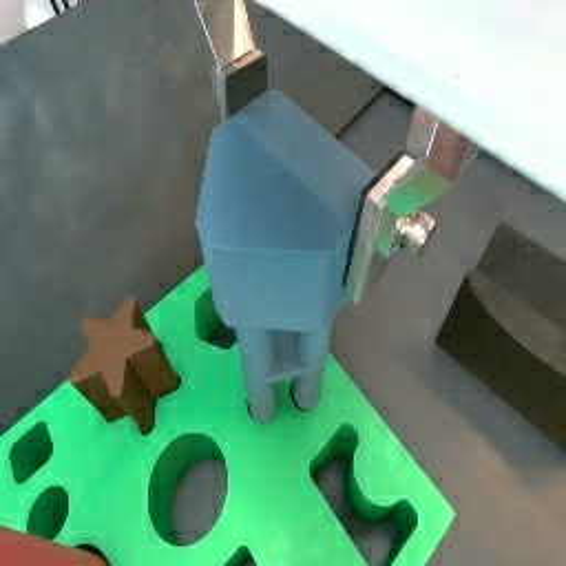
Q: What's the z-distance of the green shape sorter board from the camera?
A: 23.2 cm
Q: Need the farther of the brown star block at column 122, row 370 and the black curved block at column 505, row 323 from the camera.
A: the black curved block
